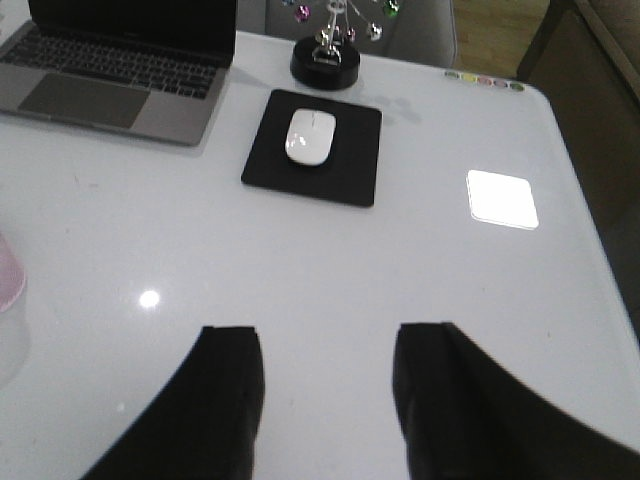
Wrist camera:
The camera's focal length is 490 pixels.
Input: how far away is the point at (603, 89) from the point at (165, 214)
Measure in cm. No need to be exact. Format: JSON
Output: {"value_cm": 117}
Input: Is the point at (552, 357) out past 37 centimetres from the camera? Format: JSON
Output: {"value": true}
Input: ok so the point at (156, 163) and the point at (490, 342), which one is further away from the camera in this shot
Format: JSON
Output: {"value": "point at (156, 163)"}
Input: i need the depth for the point at (334, 57)
Measure in cm. No need to be exact. Format: JSON
Output: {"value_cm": 73}
Input: Where along the depth axis is the point at (75, 423), counting from the camera in cm? No need to be exact. Format: JSON
Output: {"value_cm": 39}
